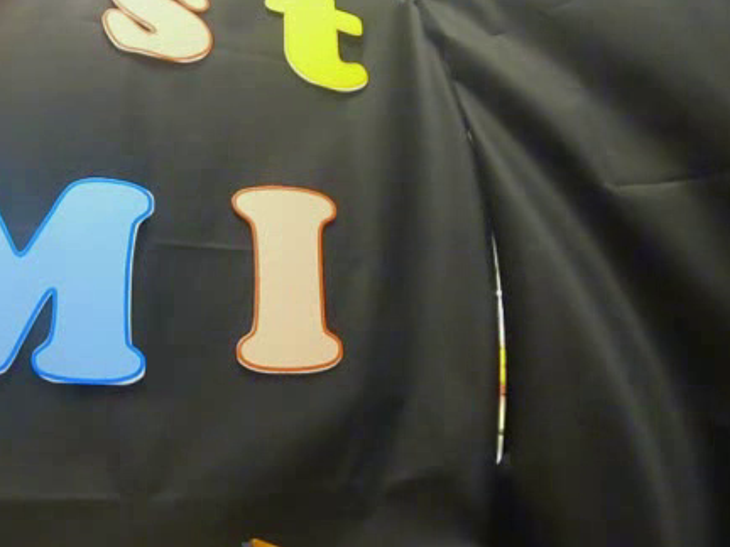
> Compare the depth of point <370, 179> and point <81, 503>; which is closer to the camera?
point <81, 503>
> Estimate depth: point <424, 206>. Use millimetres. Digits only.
952
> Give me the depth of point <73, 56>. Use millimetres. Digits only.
669
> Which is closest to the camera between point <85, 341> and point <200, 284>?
point <85, 341>
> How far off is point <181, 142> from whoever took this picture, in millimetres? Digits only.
728
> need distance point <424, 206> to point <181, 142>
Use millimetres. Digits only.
433
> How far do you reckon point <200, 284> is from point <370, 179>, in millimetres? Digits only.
388
